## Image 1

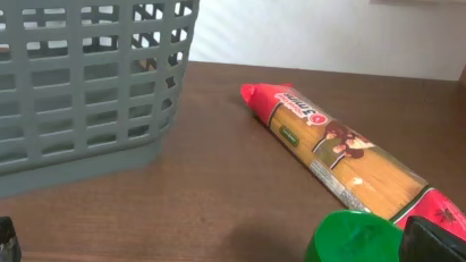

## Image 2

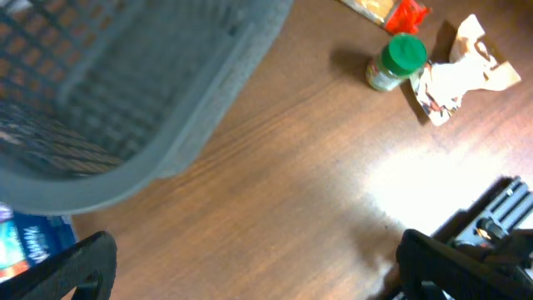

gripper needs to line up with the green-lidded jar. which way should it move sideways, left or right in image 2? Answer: right
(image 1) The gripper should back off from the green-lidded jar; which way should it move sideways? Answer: left
